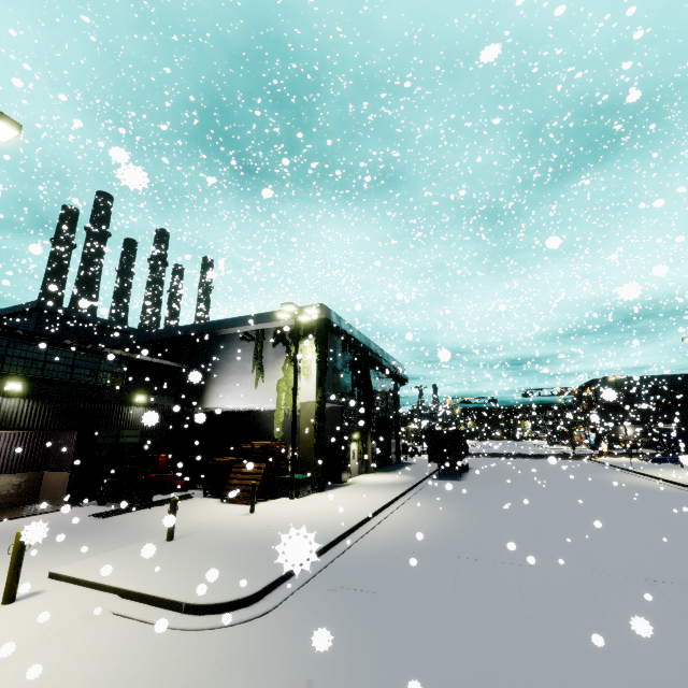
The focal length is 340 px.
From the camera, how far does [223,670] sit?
5102 millimetres

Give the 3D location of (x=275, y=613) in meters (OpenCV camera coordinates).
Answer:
(-1.33, 5.26, 6.71)

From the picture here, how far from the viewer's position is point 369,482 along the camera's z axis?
74.7ft

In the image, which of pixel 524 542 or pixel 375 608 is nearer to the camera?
pixel 375 608

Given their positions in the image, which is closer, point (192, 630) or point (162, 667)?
point (162, 667)

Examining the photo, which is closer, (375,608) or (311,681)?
(311,681)

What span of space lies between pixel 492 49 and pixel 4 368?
20056mm

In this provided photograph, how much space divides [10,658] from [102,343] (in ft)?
87.5

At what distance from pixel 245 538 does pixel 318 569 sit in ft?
10.4

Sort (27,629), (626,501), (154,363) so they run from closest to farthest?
(27,629)
(626,501)
(154,363)

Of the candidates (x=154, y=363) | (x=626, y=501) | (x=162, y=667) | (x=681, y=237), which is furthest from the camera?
(x=154, y=363)

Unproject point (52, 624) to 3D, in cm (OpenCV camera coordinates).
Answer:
(-524, 502, 617)

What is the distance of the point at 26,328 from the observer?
34.2 metres

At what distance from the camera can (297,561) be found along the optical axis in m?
1.38

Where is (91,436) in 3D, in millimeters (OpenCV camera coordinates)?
(-12744, 4701, 17391)

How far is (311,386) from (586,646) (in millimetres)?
15751

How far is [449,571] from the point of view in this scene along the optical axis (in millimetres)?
8680

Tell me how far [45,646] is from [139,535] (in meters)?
6.32

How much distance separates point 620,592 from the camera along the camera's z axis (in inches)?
294

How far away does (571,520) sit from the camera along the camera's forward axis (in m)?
13.6

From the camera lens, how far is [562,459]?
43.5 metres

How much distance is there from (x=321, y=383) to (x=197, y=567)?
12730 millimetres

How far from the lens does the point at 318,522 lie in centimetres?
1243
